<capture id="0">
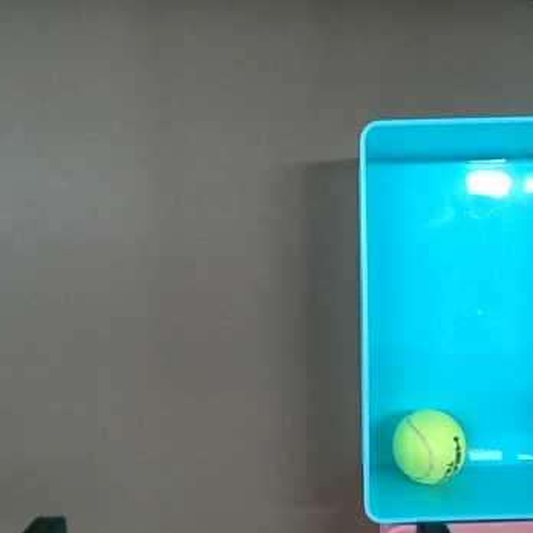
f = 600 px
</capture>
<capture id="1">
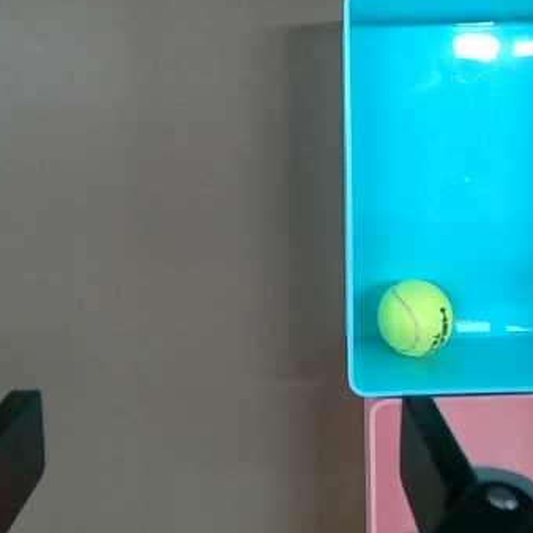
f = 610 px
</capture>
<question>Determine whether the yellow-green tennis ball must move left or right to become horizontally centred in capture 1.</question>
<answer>left</answer>
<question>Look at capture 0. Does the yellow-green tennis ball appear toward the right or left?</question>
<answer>right</answer>
